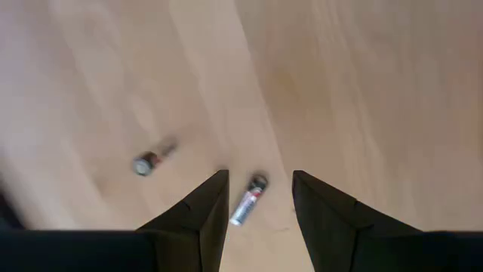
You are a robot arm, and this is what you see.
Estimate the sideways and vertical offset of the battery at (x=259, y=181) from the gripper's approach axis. Right 0.3 cm, down 5.0 cm
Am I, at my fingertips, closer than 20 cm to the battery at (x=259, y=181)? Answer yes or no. Yes
